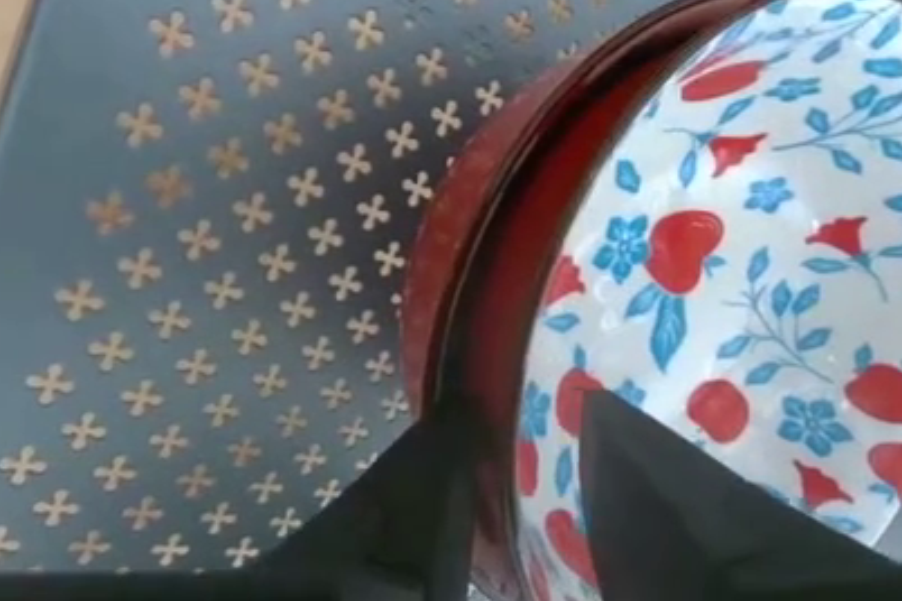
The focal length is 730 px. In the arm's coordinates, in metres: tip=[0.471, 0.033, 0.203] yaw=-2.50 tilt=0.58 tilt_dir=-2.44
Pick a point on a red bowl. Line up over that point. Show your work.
Red bowl: pixel (483, 250)
Spot straight below the gripper: (360, 306)
Gap right in the image ~ -0.004 m
Gap up in the image ~ 0.026 m
Image right, in the arm's axes = (cos(yaw), sin(yaw)) = (cos(-2.50), sin(-2.50)) = (-0.801, -0.598)
Image up, in the arm's axes = (-sin(yaw), cos(yaw)) = (0.598, -0.801)
Move = gap right * image right + gap up * image up = -0.004 * (-0.801, -0.598) + 0.026 * (0.598, -0.801) = (0.019, -0.018) m
New position = tip + move = (0.471, 0.033) + (0.019, -0.018) = (0.490, 0.015) m
Distance to move = sqrt(0.019**2 + (-0.018)**2) = 0.026 m
Already lined up (within 0.02 m)? 0.026 >= 0.02, so no
